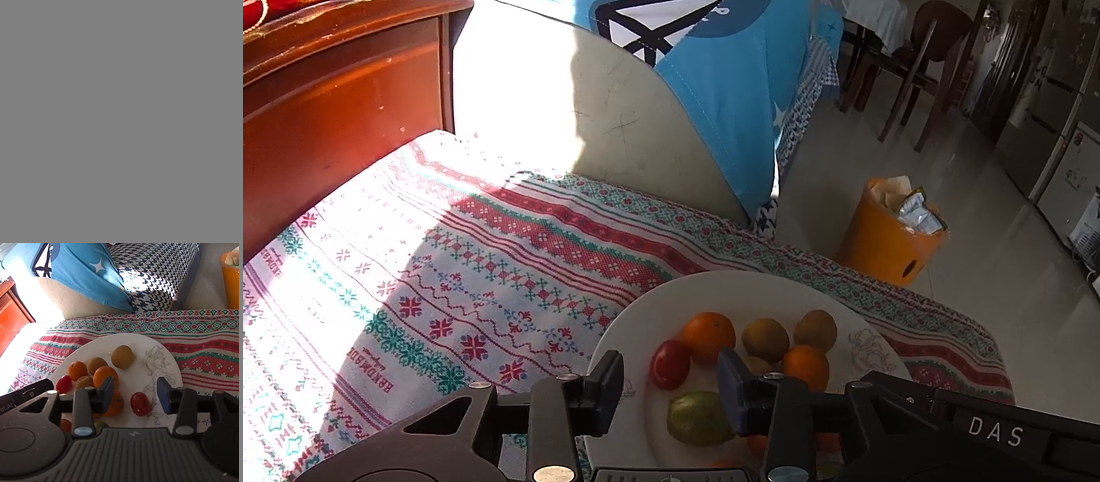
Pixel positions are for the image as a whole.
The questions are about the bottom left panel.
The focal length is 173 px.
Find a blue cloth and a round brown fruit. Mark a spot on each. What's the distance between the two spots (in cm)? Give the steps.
Blue cloth: at (71, 254), depth: about 24.5 cm
Round brown fruit: at (122, 356), depth: about 22.0 cm
Offset in the image plane: about 18.5 cm
Depth offset = 24.5 - 22.0 = 2.5 cm
Distance = sqrt(offset in the image plane^2 + depth offset^2) = sqrt(18.5^2 + 2.5^2) = 18.7 cm
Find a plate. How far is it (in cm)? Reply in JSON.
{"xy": [148, 351], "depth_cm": 22.2}
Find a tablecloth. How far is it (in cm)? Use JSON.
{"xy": [228, 360], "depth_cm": 17.5}
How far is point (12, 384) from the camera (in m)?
0.30
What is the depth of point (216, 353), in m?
0.18
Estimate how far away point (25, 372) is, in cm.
31.2
